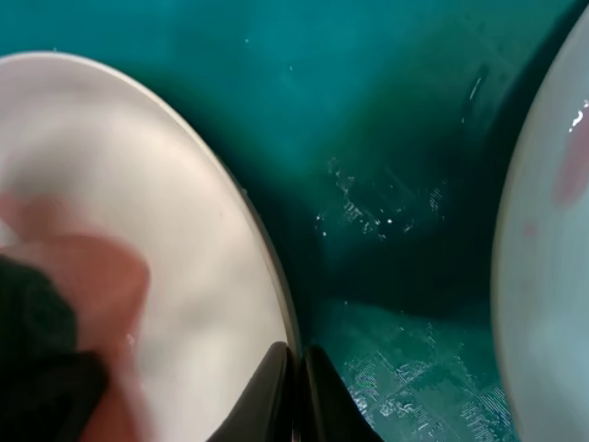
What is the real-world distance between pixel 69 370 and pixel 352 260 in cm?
9.6

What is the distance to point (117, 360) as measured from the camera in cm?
13.6

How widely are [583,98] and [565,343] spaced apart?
54 millimetres

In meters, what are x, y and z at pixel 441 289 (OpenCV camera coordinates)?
(0.037, 0.017, 0.101)

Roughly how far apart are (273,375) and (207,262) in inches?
2.12

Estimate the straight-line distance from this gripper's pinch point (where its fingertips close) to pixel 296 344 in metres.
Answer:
0.016

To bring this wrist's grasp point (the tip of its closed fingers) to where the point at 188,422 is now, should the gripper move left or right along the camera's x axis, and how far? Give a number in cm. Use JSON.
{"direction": "left", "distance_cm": 3.5}

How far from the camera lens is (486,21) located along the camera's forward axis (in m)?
0.091

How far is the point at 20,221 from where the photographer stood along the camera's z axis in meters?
0.150

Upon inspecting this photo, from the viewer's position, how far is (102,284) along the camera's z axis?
131mm

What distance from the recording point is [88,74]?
12.1cm

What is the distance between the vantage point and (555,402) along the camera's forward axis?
3.65 inches

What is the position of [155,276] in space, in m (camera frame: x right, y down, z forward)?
(-0.045, 0.018, 0.130)

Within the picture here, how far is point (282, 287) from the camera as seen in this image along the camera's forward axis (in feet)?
0.369

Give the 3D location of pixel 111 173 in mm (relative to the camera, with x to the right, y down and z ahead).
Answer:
(-60, -16, 131)

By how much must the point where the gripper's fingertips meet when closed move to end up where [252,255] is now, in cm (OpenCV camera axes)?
(-1.2, -2.4, 1.9)

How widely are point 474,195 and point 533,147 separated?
0.017 meters

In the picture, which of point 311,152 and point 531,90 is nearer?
point 531,90

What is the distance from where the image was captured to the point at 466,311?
0.327 feet

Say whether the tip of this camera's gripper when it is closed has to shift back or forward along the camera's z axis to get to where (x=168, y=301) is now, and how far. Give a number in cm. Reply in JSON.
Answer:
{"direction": "forward", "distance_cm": 3.3}

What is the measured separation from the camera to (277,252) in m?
0.116

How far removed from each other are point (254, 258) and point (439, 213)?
0.052 meters

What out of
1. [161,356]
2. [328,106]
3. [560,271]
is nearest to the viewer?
[560,271]

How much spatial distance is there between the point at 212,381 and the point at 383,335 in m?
0.056

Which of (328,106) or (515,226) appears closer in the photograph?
(515,226)

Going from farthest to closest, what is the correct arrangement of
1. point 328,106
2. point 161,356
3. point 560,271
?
point 161,356
point 328,106
point 560,271

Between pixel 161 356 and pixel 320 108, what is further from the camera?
pixel 161 356
